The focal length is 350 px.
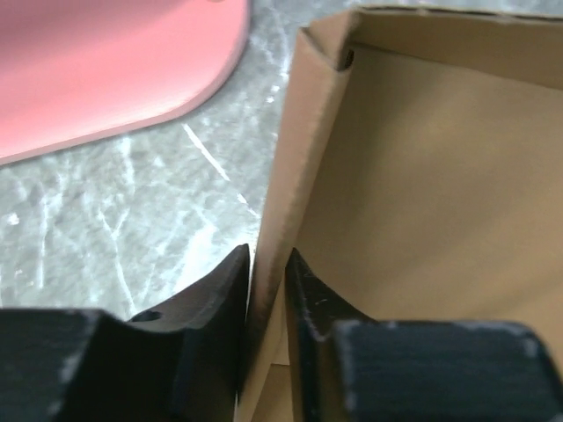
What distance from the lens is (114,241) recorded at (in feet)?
0.977

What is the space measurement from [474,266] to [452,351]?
17.1 cm

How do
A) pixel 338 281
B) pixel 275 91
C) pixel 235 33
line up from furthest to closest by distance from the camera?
pixel 275 91
pixel 235 33
pixel 338 281

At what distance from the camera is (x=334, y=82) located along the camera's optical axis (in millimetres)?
86

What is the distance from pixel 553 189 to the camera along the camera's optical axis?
6.26 inches

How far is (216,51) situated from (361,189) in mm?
174

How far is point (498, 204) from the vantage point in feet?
0.541

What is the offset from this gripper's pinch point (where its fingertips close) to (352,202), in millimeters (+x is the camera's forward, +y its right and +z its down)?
(15, 40, -23)

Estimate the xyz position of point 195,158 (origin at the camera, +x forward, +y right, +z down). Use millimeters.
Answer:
(291, -71, -46)

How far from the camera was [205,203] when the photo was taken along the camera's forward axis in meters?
0.288

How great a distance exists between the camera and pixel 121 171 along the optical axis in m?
0.300

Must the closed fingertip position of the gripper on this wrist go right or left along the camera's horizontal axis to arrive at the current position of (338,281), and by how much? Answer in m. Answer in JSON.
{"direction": "right", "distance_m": 0.037}

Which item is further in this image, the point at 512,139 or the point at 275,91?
the point at 275,91

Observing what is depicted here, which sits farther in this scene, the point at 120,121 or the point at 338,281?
the point at 120,121

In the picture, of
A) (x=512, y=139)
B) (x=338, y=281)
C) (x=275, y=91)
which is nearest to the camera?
(x=512, y=139)

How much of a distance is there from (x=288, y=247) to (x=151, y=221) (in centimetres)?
21.4

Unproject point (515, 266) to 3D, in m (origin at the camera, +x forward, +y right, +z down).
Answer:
(0.177, 0.123, 0.028)

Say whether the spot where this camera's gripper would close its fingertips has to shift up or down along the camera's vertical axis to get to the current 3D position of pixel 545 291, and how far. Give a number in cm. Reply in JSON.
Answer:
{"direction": "down", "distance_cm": 2.4}

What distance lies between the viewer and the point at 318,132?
93 millimetres

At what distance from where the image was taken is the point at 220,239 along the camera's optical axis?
0.934 ft

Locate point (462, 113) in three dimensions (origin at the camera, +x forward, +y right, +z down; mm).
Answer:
(144, 77, -42)

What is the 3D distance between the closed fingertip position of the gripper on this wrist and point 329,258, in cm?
4.3

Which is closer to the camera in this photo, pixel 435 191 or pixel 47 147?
pixel 435 191

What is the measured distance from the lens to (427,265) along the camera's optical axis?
179 mm

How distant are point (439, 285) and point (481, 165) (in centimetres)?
6.6

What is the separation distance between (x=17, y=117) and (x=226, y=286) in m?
0.296

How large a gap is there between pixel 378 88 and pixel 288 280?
0.086 metres
